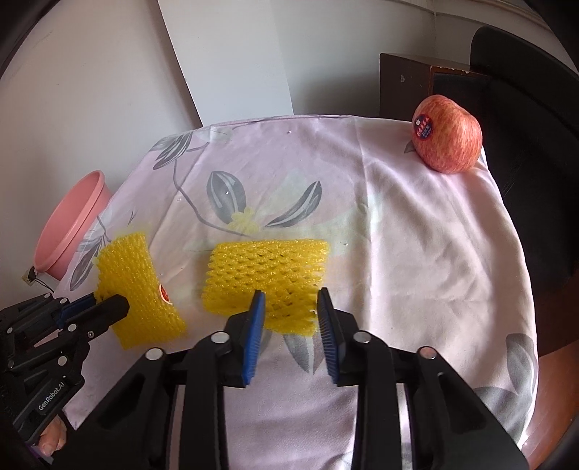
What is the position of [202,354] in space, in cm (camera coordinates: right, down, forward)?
(-3.1, 4.0, 6.5)

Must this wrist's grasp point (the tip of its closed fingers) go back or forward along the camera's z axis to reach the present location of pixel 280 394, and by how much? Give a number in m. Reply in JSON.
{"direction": "back", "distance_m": 0.025}

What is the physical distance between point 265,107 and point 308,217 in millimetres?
546

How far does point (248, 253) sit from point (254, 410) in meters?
0.102

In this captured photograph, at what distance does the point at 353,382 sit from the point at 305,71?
3.195 ft

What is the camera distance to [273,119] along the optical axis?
276mm

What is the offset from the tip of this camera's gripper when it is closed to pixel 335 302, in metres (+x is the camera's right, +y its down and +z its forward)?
(0.027, 0.004, 0.005)

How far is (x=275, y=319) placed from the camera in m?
0.125

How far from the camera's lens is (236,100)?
1.717 feet

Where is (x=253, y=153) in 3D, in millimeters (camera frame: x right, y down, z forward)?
(-45, -102, 249)

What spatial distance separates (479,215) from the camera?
14.7 centimetres

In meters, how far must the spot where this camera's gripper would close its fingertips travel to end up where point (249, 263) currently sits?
0.037

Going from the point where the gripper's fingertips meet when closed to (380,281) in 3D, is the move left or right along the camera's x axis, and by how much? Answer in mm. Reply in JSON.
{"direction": "right", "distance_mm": 57}

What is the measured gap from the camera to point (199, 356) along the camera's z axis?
0.210ft

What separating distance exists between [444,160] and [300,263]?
167mm

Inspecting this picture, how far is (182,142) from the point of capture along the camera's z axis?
0.991 feet

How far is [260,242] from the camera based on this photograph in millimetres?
152

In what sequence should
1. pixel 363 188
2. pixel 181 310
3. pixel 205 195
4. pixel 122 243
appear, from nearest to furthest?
1. pixel 122 243
2. pixel 181 310
3. pixel 363 188
4. pixel 205 195

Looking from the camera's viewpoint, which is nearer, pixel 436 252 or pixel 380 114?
pixel 436 252

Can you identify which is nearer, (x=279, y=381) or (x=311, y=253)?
(x=279, y=381)

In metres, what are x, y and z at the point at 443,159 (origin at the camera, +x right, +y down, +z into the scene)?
(0.143, -0.074, 0.163)

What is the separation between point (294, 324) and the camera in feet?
0.405

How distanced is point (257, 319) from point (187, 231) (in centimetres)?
13.8

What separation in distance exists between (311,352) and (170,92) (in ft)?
2.441

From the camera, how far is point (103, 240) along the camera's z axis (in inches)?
8.29

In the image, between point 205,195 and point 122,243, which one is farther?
point 205,195

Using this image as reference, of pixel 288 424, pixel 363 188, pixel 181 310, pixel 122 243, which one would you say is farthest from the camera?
pixel 363 188
